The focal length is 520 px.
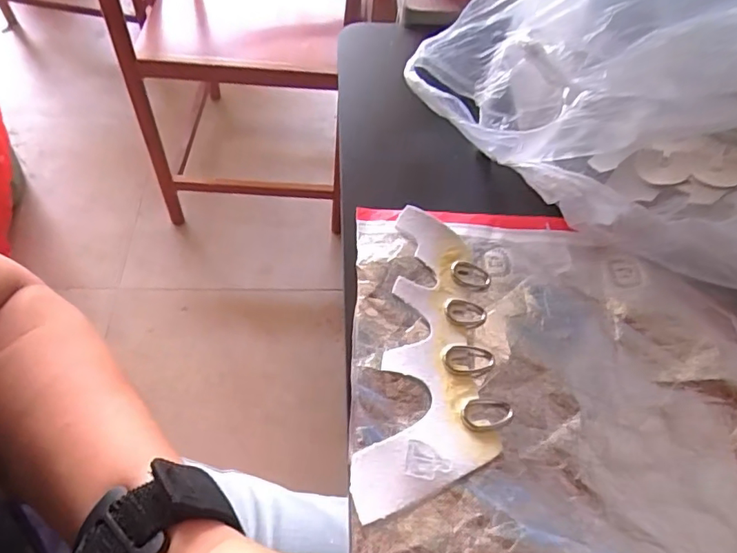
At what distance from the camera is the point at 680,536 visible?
29.8cm

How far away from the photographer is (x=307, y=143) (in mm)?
1452

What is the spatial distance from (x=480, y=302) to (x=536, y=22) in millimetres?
214

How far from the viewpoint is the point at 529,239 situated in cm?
41.0

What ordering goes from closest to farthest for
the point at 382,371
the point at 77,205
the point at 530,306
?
1. the point at 382,371
2. the point at 530,306
3. the point at 77,205

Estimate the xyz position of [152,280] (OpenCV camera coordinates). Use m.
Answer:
(-0.509, 0.011, 1.215)

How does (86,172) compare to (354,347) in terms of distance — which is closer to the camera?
(354,347)

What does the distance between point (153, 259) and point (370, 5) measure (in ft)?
2.45

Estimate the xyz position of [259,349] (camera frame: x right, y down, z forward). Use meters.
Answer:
(-0.231, 0.156, 1.105)

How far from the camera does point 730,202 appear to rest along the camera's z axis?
372 millimetres

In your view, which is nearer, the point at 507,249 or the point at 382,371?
the point at 382,371

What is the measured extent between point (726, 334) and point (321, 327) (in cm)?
86.5

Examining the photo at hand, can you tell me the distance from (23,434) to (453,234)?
29.1 cm

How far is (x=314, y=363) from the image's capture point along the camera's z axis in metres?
1.10

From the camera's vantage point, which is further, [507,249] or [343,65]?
[343,65]

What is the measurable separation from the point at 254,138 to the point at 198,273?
0.49 meters

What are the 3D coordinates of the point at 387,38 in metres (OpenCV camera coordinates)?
(0.020, -0.254, 0.559)

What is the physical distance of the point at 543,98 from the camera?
433 millimetres

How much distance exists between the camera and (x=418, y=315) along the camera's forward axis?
1.182ft

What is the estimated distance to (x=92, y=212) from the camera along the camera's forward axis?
1.25 m

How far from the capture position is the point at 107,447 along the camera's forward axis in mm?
202

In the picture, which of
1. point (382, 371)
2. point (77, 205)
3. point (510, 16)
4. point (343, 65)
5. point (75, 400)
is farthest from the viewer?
point (77, 205)

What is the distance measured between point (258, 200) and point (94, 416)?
3.544ft
